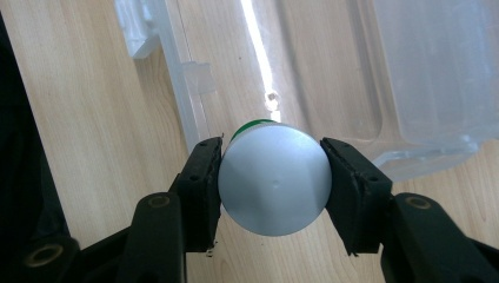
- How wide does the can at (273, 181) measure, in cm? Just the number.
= 3.9
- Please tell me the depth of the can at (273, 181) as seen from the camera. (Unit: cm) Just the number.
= 8.9
